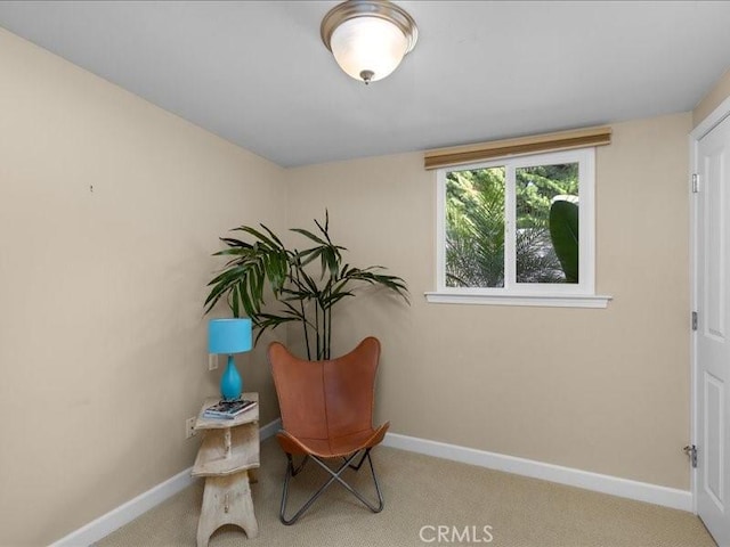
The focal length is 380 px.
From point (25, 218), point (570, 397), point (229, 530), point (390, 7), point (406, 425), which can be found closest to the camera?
point (390, 7)

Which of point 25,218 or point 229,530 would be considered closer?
point 25,218

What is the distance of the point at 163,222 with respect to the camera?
225 cm

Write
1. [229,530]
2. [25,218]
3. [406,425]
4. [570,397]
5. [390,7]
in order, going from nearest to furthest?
1. [390,7]
2. [25,218]
3. [229,530]
4. [570,397]
5. [406,425]

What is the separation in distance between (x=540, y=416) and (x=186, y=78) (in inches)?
113

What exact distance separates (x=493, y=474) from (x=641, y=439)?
914 millimetres

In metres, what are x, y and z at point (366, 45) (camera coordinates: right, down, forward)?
(0.01, -0.83, 1.38)

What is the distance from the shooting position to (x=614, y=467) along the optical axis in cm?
232

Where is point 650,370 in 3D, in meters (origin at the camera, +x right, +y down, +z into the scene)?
(1.69, 0.58, 2.24)

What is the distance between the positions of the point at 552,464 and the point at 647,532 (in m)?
0.57

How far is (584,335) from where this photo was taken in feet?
7.86

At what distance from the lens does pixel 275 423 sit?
3.17 metres

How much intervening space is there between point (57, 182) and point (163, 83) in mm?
703

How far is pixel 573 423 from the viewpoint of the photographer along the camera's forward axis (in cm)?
243

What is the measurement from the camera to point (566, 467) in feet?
7.98

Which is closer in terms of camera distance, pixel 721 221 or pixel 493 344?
pixel 721 221

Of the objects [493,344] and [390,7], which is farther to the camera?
[493,344]

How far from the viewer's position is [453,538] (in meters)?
1.93

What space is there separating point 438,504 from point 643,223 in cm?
205

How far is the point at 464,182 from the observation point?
2.81 meters

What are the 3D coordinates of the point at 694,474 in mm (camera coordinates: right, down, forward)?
(1844, 1128, 2123)

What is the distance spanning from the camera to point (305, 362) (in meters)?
2.60

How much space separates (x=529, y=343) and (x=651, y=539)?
113cm
